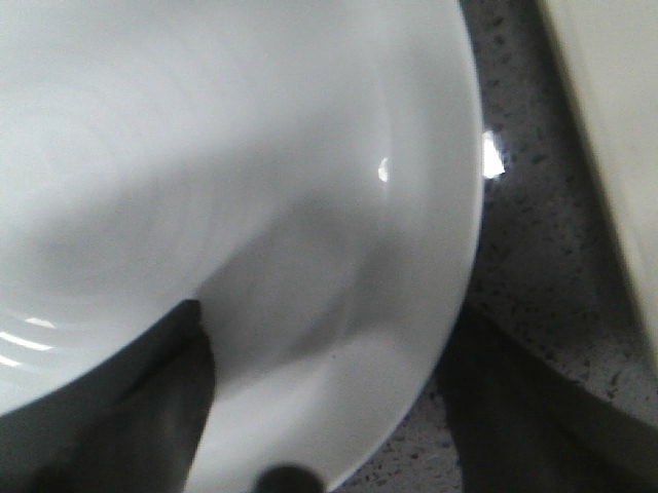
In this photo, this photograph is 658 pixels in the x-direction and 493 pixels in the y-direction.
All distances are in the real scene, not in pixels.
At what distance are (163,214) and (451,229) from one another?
0.064m

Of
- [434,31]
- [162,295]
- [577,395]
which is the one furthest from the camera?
[162,295]

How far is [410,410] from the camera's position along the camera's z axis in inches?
5.02

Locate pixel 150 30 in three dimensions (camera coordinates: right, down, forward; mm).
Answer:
(-38, -41, 107)

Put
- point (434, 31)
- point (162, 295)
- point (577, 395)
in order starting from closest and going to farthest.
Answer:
point (577, 395), point (434, 31), point (162, 295)

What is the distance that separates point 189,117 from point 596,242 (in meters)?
0.095

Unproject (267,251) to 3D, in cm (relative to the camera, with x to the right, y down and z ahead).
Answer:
(-1.4, 0.6, 11.6)

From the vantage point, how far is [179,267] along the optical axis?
0.118 meters

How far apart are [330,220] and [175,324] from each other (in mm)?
40

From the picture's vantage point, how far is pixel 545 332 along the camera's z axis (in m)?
0.120

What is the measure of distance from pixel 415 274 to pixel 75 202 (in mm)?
79

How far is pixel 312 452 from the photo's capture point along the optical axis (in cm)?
12.2

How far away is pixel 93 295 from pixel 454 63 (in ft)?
0.318

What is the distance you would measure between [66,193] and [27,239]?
0.050 feet

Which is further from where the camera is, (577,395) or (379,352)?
(379,352)

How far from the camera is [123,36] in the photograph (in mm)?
107

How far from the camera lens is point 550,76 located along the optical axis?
10.7 centimetres

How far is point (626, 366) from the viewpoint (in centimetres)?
12.1

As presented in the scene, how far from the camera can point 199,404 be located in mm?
109

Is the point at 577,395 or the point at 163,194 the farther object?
the point at 163,194

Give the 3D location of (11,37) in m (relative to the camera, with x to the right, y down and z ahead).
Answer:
(-0.068, -0.040, 0.108)

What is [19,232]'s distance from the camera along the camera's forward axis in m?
0.118
